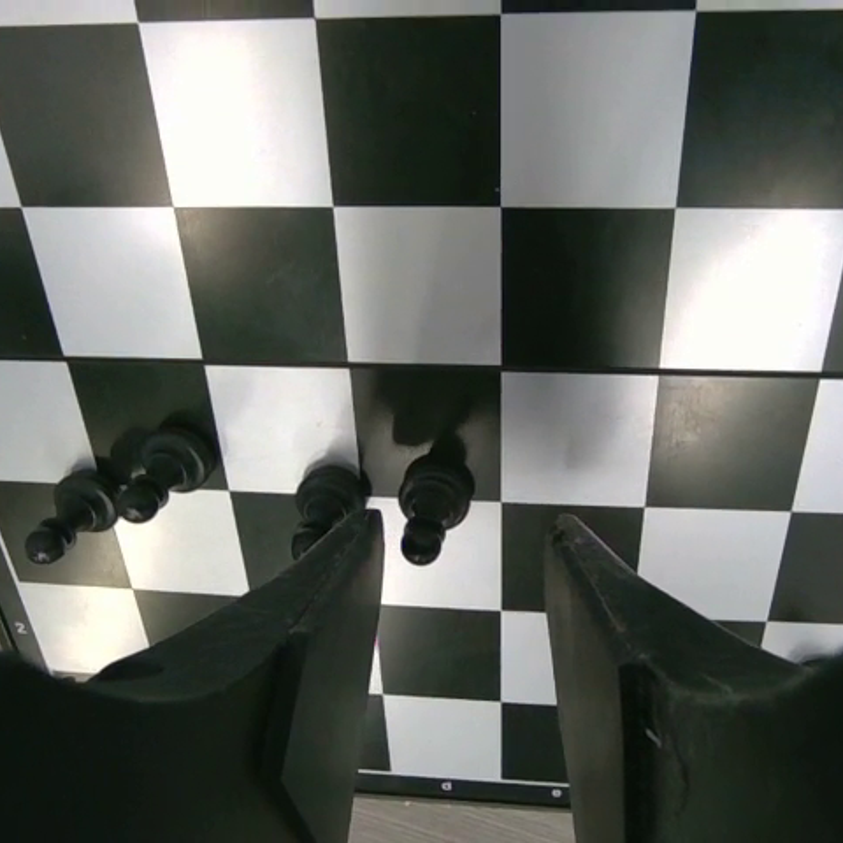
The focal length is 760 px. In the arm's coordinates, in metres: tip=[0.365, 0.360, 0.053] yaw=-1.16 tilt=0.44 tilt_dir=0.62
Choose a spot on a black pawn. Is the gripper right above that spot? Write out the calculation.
Black pawn: at (81, 492)
Going straight down, the gripper lands at: (466, 482)
Gap right in the image ≈ -0.088 m
Gap up in the image ≈ -0.006 m
Image right, in the arm's axes = (cos(yaw), sin(yaw)) = (cos(-1.16), sin(-1.16)) = (0.399, -0.917)
Image up, in the arm's axes = (-sin(yaw), cos(yaw)) = (0.917, 0.399)
Move = gap right · image right + gap up · image up = -0.088 · (0.399, -0.917) + (-0.006) · (0.917, 0.399) = (-0.041, 0.078) m
Target = tip + move = (0.365, 0.360) + (-0.041, 0.078) = (0.324, 0.438) m
Length of the move = √((-0.041)² + 0.078²) = 0.088 m
Lined up (within 0.02 m)? 0.088 ≥ 0.02, so no
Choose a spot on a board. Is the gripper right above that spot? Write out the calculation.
Board: at (764, 255)
Going straight down, the gripper lands at: (466, 482)
Gap right in the image ≈ 0.055 m
Gap up in the image ≈ 0.050 m
Image right, in the arm's axes = (cos(yaw), sin(yaw)) = (cos(-1.16), sin(-1.16)) = (0.399, -0.917)
Image up, in the arm's axes = (-sin(yaw), cos(yaw)) = (0.917, 0.399)
Move = gap right · image right + gap up · image up = 0.055 · (0.399, -0.917) + 0.050 · (0.917, 0.399) = (0.068, -0.030) m
Target = tip + move = (0.365, 0.360) + (0.068, -0.030) = (0.433, 0.330) m
Length of the move = √(0.068² + (-0.030)²) = 0.074 m
Lined up (within 0.02 m)? 0.074 ≥ 0.02, so no
